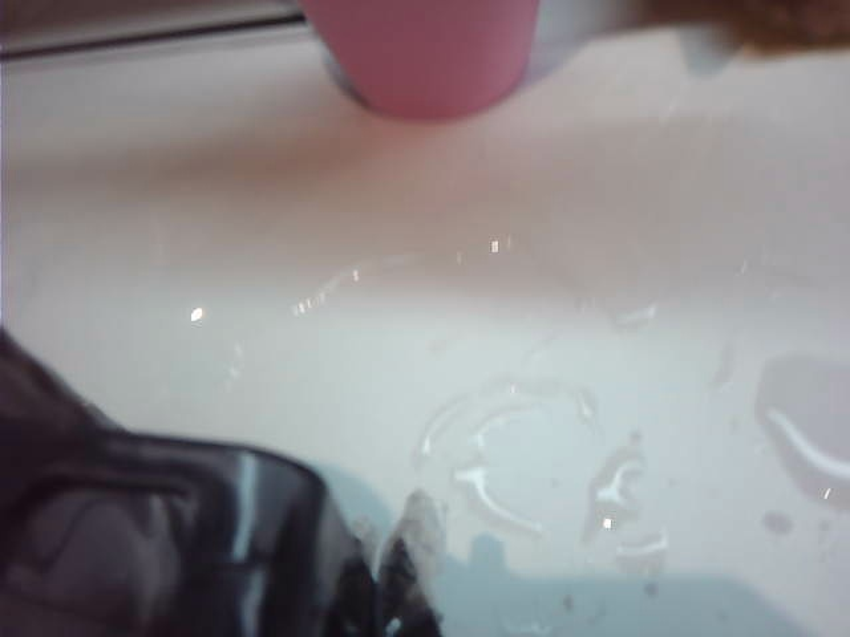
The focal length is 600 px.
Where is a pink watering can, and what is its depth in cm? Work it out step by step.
Position in the image: (420, 59)
Opposite edges: (336, 59), (527, 59)
Size in pixels = 527 − 336 = 191 px
Real size ≈ 8.3 cm
Depth = focal length × real size ÷ size in pixels = 600 × 8.3 ÷ 191 = 26.1 cm
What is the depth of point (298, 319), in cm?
22.0
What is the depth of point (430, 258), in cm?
22.2
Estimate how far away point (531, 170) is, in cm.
23.6
